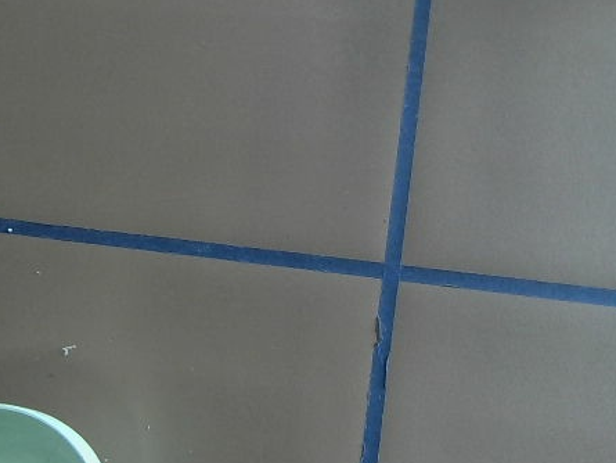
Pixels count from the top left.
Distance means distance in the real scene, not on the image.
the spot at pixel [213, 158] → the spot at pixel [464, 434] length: 22.9 centimetres.
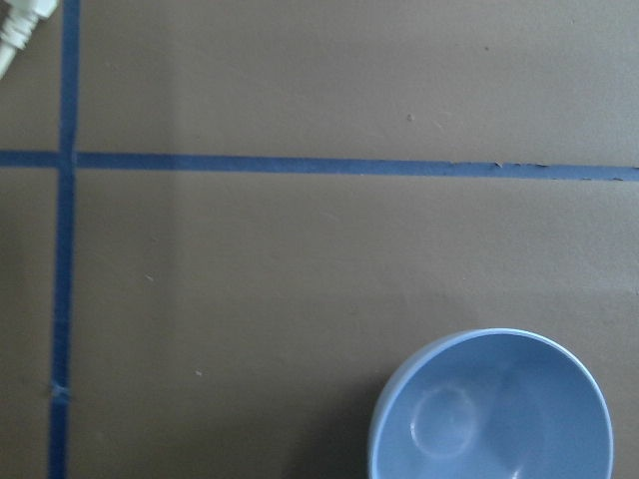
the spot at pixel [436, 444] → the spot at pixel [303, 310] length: 11.5 centimetres.
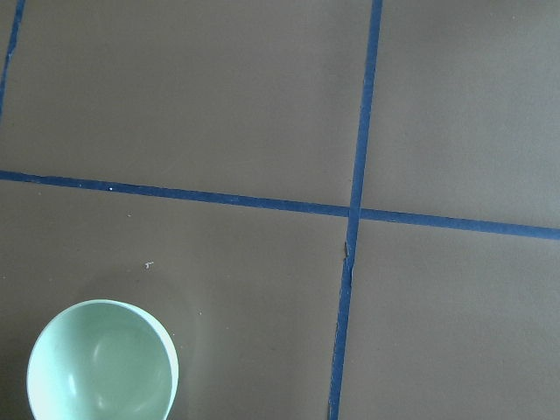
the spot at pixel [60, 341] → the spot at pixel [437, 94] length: 42.2 centimetres.
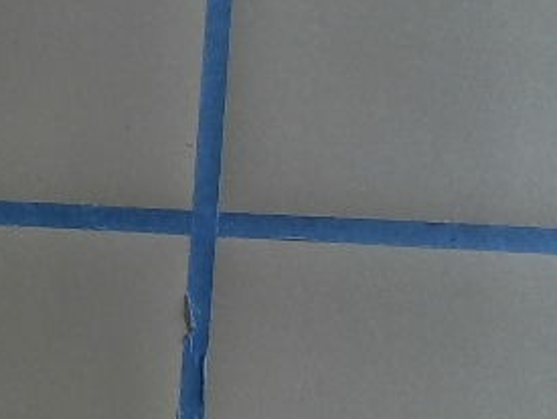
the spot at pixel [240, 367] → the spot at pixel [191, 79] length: 11.5 centimetres.
